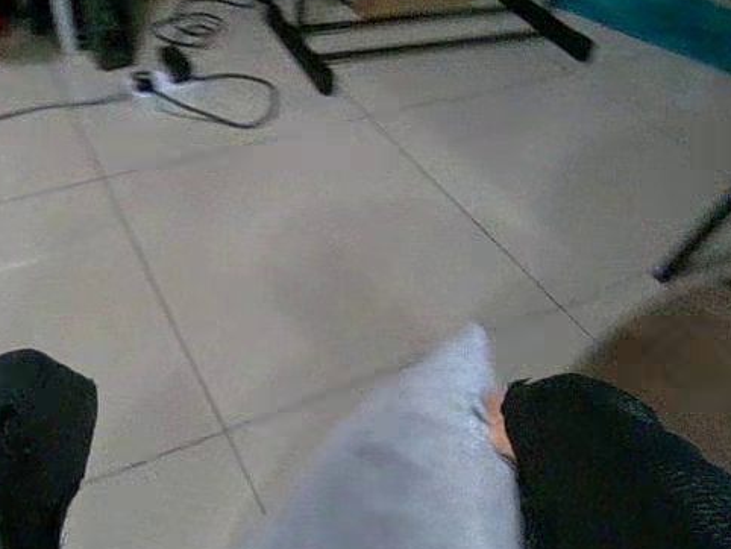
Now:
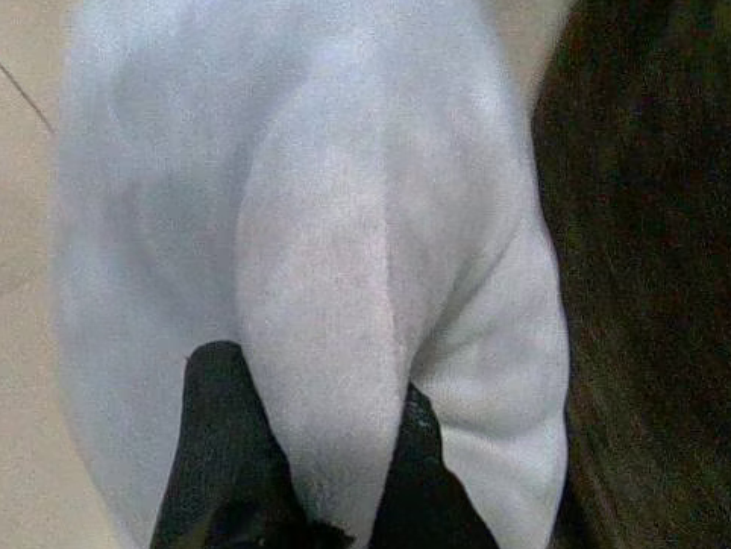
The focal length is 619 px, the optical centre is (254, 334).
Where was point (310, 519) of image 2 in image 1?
on the gripper
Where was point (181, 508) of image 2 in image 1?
on the gripper
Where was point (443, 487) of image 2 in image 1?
on the gripper
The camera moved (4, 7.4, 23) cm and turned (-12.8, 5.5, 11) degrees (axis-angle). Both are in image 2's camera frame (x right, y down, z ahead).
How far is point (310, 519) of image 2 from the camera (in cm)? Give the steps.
Same point in image 1: it moves with the camera, so can't triangulate
Depth ≈ 5.8 cm
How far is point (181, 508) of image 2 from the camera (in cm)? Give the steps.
Same point in image 1: it moves with the camera, so can't triangulate
Depth ≈ 6.1 cm
